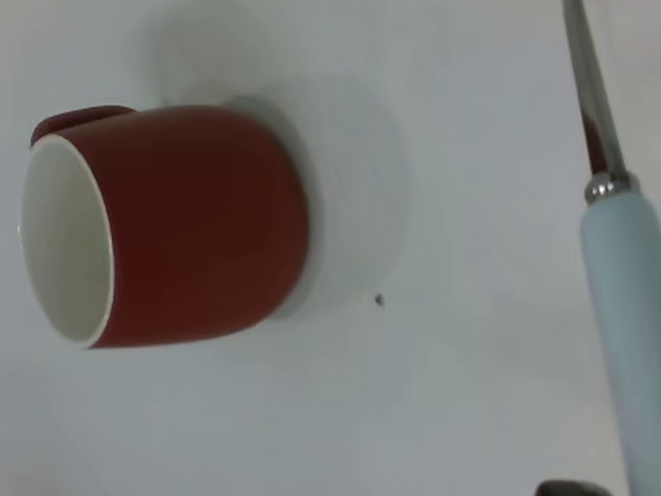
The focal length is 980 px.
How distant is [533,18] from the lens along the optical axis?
29.5 cm

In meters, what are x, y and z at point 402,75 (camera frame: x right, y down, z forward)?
(0.024, -0.058, 0.338)

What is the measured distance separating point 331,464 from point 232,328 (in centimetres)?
6.9

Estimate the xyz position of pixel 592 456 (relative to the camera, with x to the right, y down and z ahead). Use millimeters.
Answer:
(78, 63, 302)

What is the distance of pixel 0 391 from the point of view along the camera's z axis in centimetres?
66.9

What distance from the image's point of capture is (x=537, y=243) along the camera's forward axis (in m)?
0.306

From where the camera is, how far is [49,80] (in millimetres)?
541

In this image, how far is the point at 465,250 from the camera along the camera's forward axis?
0.328 m

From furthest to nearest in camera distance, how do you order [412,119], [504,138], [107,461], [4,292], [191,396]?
[4,292] → [107,461] → [191,396] → [412,119] → [504,138]

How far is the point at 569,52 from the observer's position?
286mm

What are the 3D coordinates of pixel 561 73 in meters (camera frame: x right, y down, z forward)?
(0.065, -0.049, 0.291)

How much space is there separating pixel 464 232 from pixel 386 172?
0.040m

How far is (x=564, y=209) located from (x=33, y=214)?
0.203 m

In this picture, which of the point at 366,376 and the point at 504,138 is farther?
the point at 366,376

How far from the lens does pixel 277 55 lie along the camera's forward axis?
38.6cm

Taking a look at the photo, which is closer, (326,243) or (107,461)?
(326,243)

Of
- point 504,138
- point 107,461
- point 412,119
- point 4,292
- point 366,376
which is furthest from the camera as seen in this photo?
point 4,292

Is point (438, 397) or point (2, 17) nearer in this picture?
point (438, 397)

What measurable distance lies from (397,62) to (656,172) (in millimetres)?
100

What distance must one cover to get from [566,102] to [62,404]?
0.404 meters

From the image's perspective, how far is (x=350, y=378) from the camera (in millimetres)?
381

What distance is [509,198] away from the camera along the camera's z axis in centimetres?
31.1

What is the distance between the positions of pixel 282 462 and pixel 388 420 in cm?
7.6
